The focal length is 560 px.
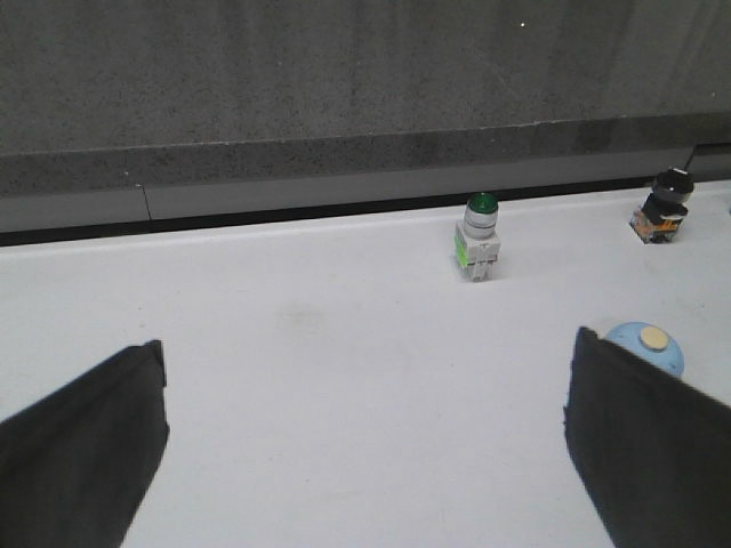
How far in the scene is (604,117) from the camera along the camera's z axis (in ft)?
1.83

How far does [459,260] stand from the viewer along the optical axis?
1.676 ft

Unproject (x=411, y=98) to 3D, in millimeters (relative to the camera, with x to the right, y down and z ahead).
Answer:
(46, -152, 570)

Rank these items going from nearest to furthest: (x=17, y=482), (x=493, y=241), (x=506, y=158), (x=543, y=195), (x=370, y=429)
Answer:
(x=17, y=482), (x=370, y=429), (x=493, y=241), (x=506, y=158), (x=543, y=195)

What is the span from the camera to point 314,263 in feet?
1.71

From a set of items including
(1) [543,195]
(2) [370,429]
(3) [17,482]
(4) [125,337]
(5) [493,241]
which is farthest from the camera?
(1) [543,195]

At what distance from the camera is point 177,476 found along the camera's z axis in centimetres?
36.6

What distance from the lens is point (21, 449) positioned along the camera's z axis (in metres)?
0.06

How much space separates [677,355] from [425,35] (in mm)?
472

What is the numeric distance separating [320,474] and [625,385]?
12.71 inches

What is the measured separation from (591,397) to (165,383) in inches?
2.86

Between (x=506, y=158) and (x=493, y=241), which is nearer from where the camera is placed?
(x=493, y=241)

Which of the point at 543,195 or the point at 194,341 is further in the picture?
the point at 543,195

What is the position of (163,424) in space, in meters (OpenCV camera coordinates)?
(-0.035, 0.030, 0.096)

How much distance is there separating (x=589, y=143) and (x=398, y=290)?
0.26 m

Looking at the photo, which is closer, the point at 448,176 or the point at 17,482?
the point at 17,482

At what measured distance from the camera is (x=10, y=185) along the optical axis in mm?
474

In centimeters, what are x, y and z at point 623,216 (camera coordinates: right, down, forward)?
(27.1, -3.4, 59.6)

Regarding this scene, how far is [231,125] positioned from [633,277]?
398 millimetres

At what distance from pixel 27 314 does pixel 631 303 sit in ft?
1.68

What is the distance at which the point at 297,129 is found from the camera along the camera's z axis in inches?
20.14

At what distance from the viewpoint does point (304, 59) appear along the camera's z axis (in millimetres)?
630

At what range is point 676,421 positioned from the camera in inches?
2.87
